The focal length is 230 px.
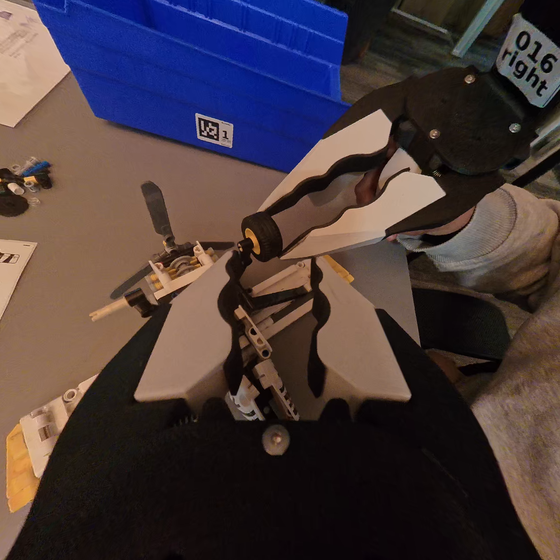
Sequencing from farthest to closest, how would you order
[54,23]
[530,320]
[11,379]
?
1. [530,320]
2. [54,23]
3. [11,379]

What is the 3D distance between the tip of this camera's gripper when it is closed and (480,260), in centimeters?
21.4

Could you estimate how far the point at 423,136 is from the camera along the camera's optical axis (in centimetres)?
14.0

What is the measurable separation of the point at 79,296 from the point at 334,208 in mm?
283

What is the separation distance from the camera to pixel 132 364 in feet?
0.23

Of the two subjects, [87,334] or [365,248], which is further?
[365,248]

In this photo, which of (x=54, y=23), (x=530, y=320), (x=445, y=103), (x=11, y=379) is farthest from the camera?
(x=530, y=320)

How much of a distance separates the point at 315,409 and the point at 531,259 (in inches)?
10.09

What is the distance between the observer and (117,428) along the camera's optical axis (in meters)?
0.06

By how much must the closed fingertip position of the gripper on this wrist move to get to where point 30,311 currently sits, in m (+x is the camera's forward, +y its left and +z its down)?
(0.031, 0.195, 0.039)

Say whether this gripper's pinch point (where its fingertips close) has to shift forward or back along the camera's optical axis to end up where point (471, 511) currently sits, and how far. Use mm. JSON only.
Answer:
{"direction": "back", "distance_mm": 112}

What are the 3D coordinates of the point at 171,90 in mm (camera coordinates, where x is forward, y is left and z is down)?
(228, 105, -183)

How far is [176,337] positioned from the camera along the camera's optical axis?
7.9 centimetres

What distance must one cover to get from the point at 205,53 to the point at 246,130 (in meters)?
0.07

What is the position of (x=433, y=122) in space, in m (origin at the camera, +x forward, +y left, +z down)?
(0.138, -0.090, -0.093)

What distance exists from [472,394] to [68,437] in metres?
0.38

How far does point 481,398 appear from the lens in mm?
232

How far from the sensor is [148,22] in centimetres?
32.5

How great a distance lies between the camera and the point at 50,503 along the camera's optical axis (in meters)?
0.04

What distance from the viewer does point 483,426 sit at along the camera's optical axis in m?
0.22

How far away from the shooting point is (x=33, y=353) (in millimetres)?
174

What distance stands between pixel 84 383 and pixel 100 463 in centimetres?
15.6

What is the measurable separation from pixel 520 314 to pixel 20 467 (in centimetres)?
193.3

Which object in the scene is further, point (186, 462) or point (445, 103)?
point (445, 103)

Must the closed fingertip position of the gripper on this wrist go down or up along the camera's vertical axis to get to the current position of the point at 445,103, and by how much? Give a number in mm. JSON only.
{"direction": "up", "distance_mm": 90}

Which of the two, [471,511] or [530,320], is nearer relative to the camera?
[471,511]

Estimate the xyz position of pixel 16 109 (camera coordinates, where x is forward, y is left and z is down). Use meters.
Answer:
(0.253, 0.283, -0.184)
